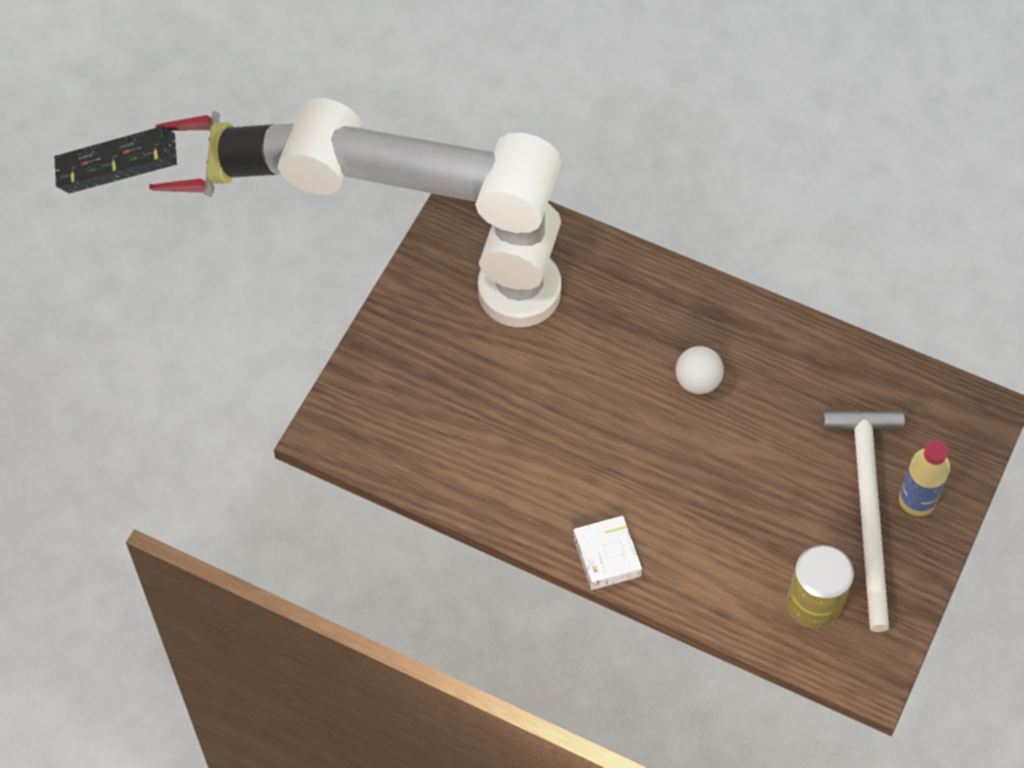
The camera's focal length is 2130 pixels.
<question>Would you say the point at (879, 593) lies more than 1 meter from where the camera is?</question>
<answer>yes</answer>
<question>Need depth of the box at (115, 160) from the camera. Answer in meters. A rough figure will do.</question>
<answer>3.0 meters</answer>
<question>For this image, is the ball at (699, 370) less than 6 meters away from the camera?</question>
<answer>yes</answer>
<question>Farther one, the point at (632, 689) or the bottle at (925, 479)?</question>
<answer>the point at (632, 689)</answer>
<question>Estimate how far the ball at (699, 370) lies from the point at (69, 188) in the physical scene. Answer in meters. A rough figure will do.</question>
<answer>0.9 meters</answer>
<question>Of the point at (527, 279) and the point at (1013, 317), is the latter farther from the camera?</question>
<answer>yes</answer>
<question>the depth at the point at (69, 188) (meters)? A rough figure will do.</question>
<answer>3.1 meters</answer>
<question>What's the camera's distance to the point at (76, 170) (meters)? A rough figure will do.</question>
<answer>3.1 meters</answer>
